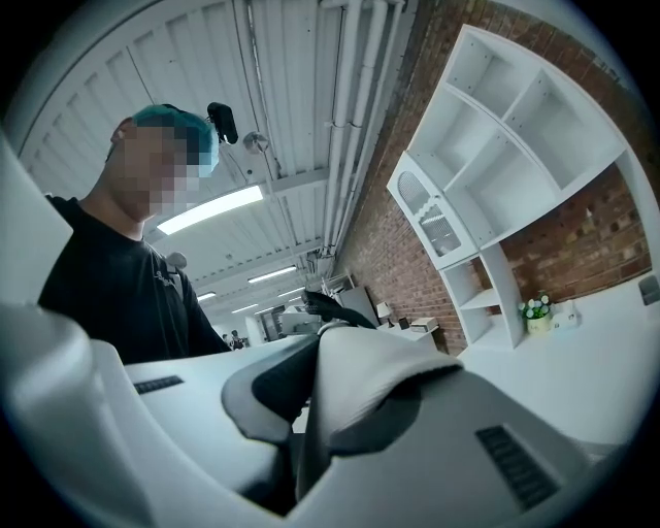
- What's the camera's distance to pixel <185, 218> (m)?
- ~1.178 meters
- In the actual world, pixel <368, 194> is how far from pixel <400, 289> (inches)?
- ~48.9 inches
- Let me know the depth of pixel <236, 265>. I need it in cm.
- ~331.6 centimeters
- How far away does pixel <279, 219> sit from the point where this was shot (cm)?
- ~251.5 centimeters
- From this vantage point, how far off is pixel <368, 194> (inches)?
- ~72.1 inches
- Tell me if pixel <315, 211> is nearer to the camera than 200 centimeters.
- no
